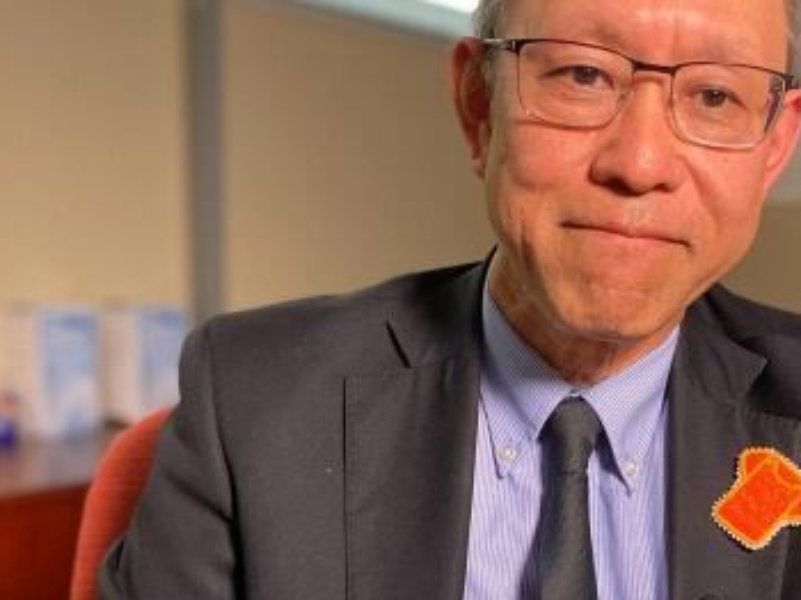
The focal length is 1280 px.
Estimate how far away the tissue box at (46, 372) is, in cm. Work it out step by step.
Opposite edges: (52, 305), (52, 440)
Real size ~ 25.9 cm
Apparent size = 440 - 305 = 135 px
Depth = focal length * real size / apparent size = 1280 * 25.9 / 135 = 245.6 cm
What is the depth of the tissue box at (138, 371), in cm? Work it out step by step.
Opposite edges: (132, 305), (132, 422)
Real size ~ 23.9 cm
Apparent size = 422 - 305 = 117 px
Depth = focal length * real size / apparent size = 1280 * 23.9 / 117 = 261.5 cm
